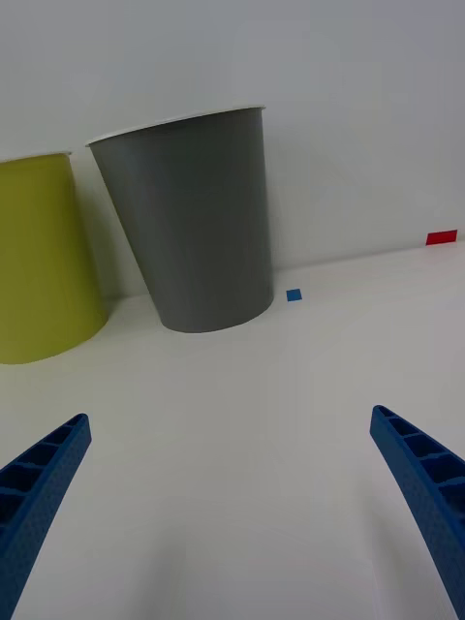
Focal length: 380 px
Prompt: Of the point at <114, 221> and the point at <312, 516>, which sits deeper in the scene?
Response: I think the point at <114, 221>.

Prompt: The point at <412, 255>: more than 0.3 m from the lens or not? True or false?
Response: True.

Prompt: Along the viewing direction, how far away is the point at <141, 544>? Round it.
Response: The depth is 0.22 m.

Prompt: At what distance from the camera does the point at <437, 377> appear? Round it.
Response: The camera is 0.31 m from the point at <437, 377>.

